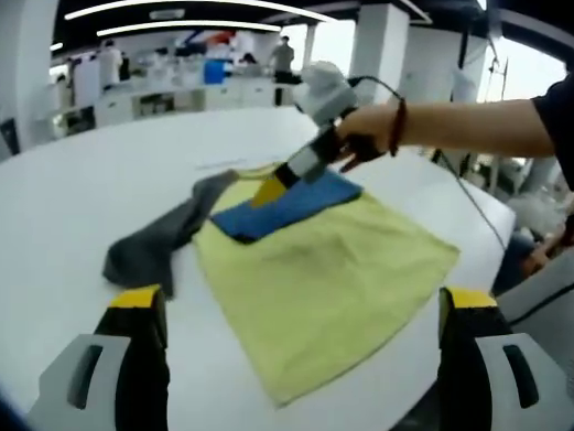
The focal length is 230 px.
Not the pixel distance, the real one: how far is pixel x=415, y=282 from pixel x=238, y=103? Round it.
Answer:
2.5 meters
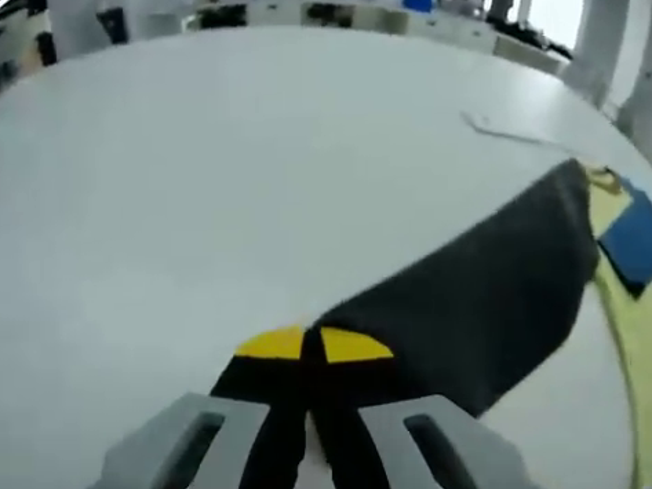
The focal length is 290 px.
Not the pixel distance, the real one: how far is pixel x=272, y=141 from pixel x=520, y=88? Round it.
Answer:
0.6 meters
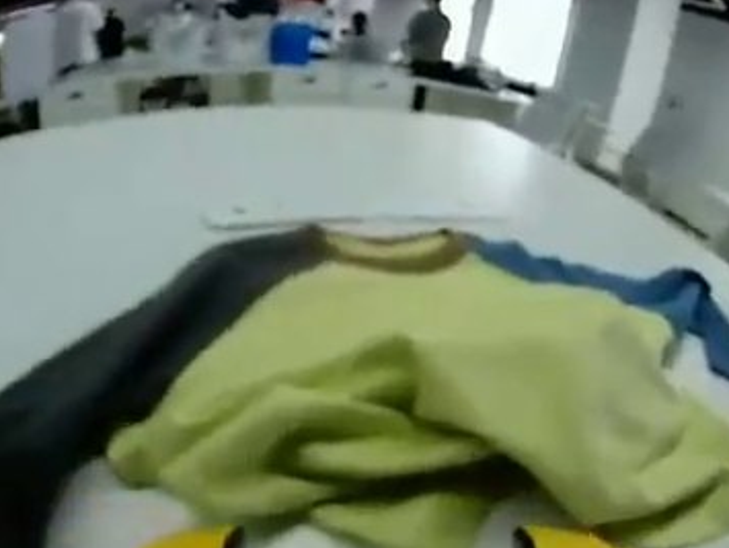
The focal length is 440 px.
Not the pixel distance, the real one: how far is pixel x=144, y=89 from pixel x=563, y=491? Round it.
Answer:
4.9 meters
